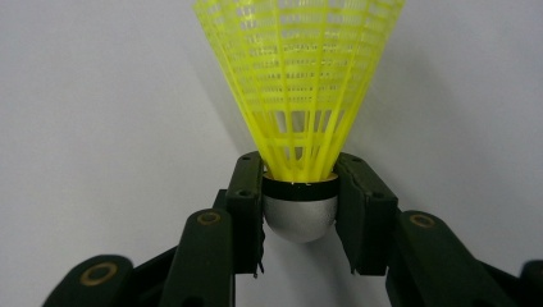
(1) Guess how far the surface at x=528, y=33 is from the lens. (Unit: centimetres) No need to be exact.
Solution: 11 cm
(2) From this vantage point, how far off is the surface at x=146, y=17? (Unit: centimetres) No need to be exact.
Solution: 13 cm
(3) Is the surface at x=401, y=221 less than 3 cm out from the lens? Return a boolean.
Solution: false
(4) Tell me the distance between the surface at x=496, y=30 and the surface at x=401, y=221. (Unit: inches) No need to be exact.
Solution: 4 in
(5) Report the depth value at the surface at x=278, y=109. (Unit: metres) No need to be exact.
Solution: 0.08 m
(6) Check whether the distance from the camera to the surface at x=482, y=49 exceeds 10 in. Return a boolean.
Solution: false
